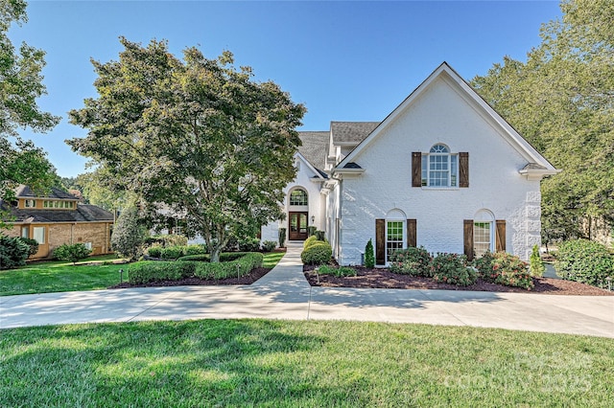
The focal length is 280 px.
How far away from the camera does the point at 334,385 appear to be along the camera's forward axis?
373cm

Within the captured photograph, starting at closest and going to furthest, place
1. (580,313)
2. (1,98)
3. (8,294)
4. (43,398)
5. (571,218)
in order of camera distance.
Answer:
(43,398) < (580,313) < (8,294) < (1,98) < (571,218)

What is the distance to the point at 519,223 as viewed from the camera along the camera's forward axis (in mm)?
13094

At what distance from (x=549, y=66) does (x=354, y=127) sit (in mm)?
13783

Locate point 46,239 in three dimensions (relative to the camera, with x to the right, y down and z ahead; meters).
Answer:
(-19.50, 2.69, 21.17)

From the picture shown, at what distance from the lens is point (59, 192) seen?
23812 millimetres

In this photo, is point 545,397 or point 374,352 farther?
point 374,352

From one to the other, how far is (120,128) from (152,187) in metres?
2.50

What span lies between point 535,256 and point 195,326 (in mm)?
13218

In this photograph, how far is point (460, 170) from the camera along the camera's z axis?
1316cm

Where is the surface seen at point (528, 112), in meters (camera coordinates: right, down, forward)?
(15.18, -6.29, 19.41)

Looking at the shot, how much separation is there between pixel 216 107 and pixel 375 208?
8140 millimetres

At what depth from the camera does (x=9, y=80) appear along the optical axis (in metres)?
11.2

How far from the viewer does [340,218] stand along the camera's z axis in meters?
13.7

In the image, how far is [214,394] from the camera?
3543 mm

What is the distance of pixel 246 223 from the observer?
34.7ft

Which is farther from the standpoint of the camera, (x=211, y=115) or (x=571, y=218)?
(x=571, y=218)

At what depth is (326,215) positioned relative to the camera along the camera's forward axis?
21.3 m

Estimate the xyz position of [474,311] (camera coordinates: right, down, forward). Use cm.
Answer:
(432, 279, 730)

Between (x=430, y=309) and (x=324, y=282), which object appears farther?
(x=324, y=282)

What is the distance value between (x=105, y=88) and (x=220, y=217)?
5.50m

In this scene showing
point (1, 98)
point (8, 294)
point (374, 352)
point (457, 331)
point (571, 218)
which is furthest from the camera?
point (571, 218)

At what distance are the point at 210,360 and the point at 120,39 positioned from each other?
35.1 feet
